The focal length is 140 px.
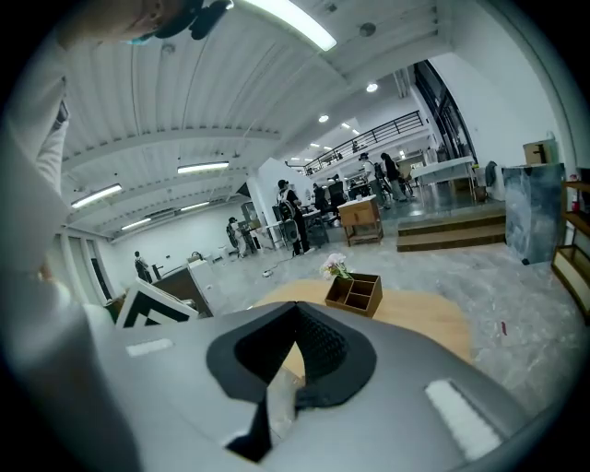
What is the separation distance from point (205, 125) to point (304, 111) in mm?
1759

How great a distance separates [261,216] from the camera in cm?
448.9

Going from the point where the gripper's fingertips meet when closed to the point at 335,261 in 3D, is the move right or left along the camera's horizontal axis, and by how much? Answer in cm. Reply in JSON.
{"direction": "right", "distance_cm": 17.1}

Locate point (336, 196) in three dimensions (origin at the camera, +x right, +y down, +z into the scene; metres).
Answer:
(0.922, -0.889, 3.174)

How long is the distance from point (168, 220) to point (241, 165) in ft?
11.413

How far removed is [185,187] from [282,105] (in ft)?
11.689

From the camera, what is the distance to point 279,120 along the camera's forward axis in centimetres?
226.9

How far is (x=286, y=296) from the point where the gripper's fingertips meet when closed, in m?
0.761

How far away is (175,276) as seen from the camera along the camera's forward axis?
1.187 m

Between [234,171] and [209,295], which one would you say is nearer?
[209,295]

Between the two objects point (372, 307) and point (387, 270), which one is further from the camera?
point (387, 270)

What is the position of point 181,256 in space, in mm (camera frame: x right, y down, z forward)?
(-4395, 845, 4315)

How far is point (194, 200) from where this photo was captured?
4.298 m

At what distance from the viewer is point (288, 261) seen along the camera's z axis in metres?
2.694

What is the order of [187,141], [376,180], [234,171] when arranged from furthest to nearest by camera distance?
1. [234,171]
2. [376,180]
3. [187,141]

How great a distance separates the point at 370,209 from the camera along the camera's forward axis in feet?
6.198

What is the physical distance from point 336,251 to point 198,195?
504.3 cm

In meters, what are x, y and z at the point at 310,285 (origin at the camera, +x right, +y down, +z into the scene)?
(0.075, 0.312, 0.821)

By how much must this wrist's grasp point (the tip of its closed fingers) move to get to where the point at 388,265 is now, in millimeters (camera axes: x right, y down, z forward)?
(1043, 299, 1308)

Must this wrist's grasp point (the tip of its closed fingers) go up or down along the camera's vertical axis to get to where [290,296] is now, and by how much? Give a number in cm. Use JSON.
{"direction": "down", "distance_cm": 31.2}

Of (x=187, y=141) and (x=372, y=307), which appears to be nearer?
(x=372, y=307)

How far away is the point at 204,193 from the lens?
4.484 m

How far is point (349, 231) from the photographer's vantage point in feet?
8.347

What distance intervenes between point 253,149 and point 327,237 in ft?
9.138

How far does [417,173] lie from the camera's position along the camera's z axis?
185.1 centimetres

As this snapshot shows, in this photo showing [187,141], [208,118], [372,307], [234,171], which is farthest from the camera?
[234,171]

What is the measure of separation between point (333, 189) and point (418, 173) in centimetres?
185.7
